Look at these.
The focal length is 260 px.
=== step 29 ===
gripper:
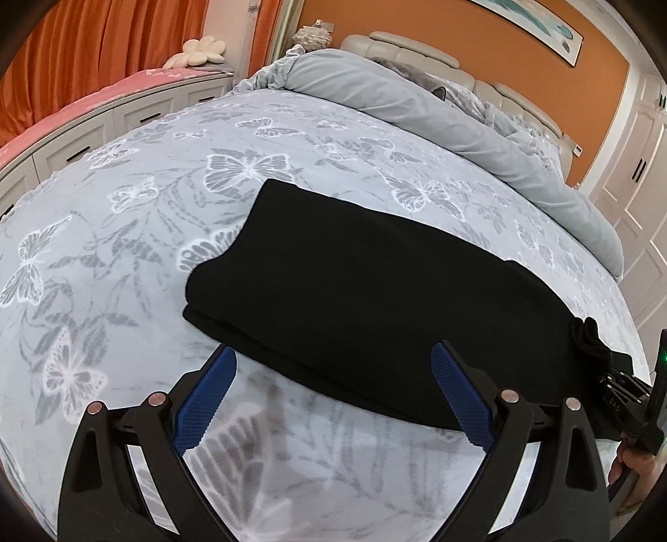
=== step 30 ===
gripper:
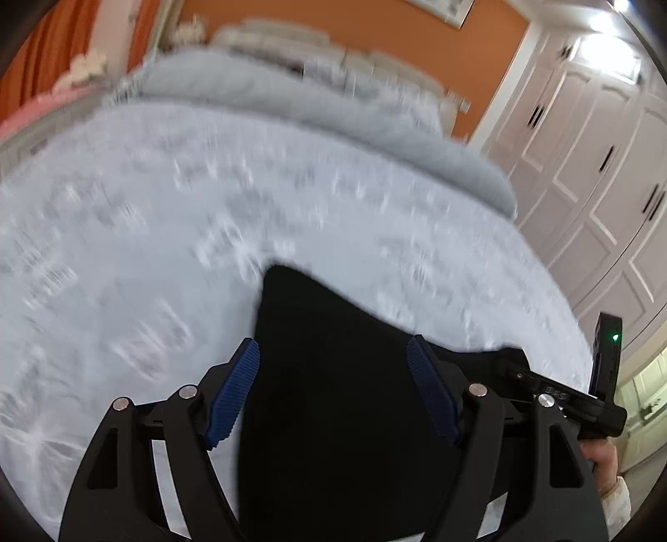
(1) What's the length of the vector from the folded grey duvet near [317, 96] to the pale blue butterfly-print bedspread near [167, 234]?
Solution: 755 mm
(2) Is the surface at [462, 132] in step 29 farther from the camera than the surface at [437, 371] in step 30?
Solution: yes
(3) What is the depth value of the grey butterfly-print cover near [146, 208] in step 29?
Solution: 218 mm
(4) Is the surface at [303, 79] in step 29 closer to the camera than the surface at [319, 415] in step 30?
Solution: no
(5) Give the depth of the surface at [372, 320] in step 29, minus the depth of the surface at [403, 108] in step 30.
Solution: -908 mm
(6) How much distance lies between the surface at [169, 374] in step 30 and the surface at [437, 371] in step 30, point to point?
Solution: 197 mm
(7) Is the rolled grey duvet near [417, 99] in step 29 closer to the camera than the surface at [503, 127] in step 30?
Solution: yes
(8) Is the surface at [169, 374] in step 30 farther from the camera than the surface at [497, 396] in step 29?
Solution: yes
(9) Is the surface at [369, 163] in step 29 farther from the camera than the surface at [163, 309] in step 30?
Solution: yes
